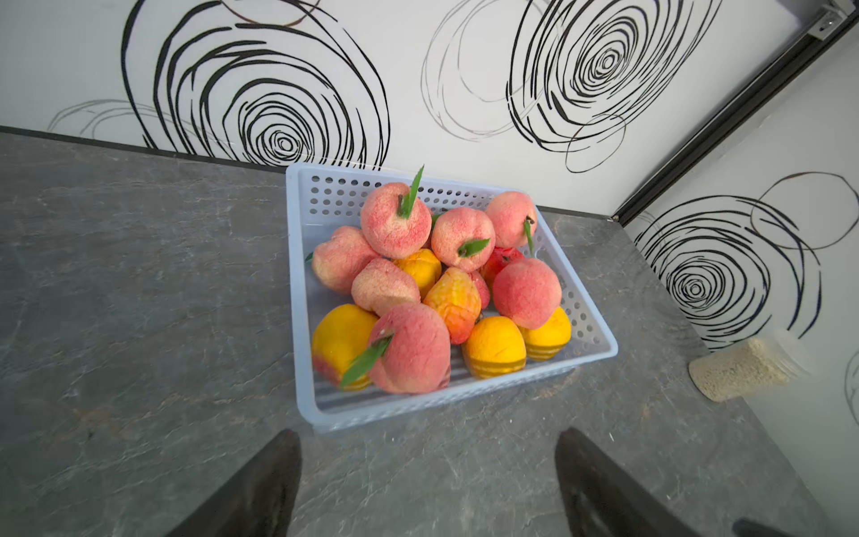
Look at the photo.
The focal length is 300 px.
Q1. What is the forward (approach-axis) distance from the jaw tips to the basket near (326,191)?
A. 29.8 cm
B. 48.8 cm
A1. A. 29.8 cm

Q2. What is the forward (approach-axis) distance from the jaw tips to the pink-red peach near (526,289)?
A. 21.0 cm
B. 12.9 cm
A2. A. 21.0 cm

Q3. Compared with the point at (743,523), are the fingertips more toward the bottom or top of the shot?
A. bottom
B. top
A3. B. top

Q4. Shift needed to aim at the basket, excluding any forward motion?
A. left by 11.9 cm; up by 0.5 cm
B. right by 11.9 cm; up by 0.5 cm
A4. A. left by 11.9 cm; up by 0.5 cm

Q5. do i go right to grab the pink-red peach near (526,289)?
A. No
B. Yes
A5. B. Yes

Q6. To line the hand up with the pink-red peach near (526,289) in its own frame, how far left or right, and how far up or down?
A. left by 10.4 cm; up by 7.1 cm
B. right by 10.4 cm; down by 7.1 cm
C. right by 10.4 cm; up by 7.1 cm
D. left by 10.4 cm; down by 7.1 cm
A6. B. right by 10.4 cm; down by 7.1 cm

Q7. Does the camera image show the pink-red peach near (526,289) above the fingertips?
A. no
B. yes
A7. B. yes

